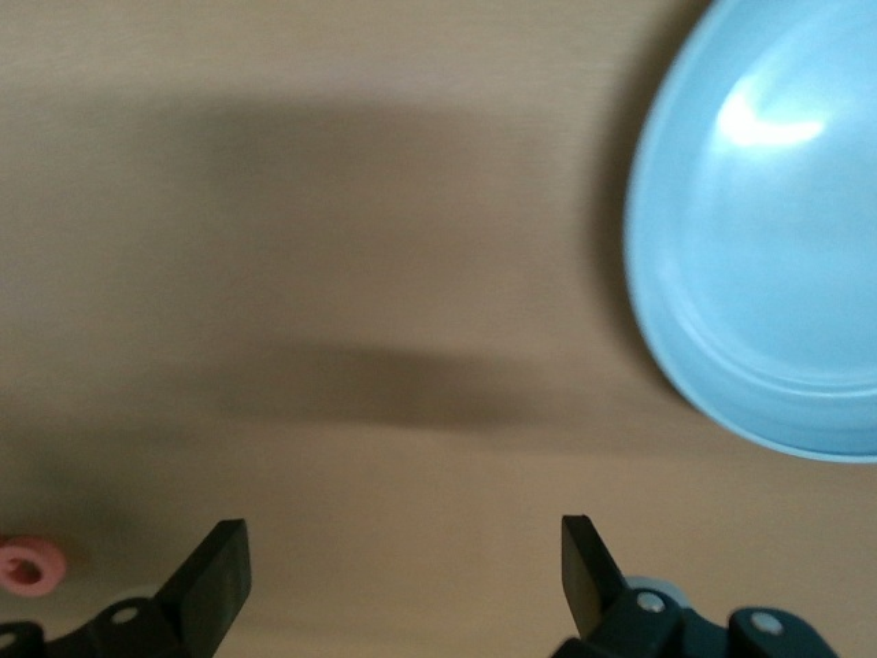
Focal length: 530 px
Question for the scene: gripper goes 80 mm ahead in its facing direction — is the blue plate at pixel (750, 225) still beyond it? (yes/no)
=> no
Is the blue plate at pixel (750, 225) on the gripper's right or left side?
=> right
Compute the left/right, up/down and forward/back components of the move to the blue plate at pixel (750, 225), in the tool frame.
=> right 125 mm; up 95 mm; forward 40 mm
